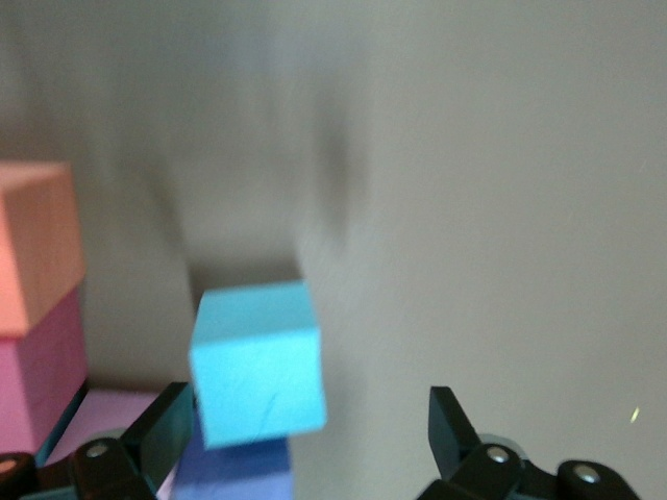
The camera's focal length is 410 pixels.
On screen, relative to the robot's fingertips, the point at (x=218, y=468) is lower.
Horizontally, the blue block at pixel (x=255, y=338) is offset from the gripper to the left.
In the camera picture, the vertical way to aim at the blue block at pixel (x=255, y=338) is up.
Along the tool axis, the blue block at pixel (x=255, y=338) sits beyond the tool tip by 1 cm.
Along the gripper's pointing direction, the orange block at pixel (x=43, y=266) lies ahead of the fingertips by 2 cm.
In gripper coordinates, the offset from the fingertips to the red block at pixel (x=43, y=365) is 13 cm left, 1 cm up and 3 cm forward.
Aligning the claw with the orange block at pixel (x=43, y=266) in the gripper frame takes 12 cm left and 6 cm up.
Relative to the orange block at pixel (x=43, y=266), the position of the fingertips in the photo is lower.
